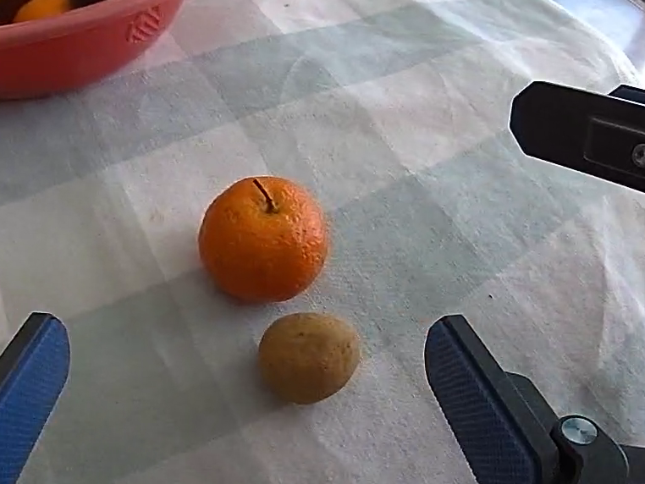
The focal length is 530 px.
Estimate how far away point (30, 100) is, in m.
0.217
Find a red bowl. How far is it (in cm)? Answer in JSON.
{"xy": [59, 46], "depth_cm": 17.9}
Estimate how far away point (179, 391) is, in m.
0.141
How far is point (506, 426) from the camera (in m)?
0.071
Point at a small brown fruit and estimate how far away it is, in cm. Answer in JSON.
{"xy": [309, 357], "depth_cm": 13.1}
